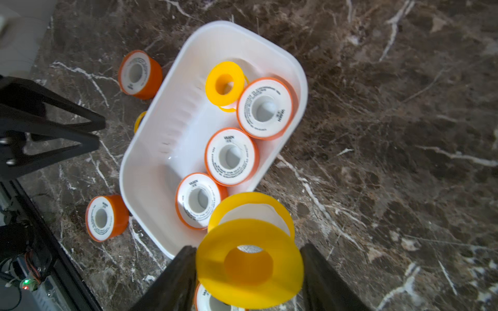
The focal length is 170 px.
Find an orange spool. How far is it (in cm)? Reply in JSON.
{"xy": [140, 71], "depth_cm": 30.2}
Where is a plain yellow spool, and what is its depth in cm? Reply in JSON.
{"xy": [227, 73], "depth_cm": 23.6}
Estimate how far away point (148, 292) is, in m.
0.063
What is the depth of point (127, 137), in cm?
32.1
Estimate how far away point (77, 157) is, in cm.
36.2
